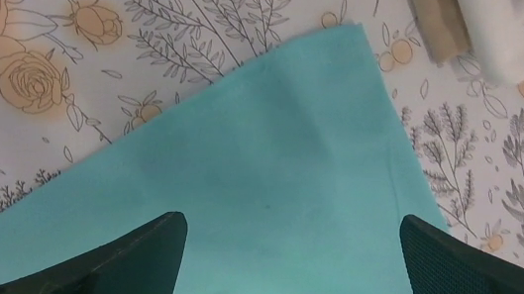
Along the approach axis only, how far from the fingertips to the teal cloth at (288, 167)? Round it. 2 inches forward.
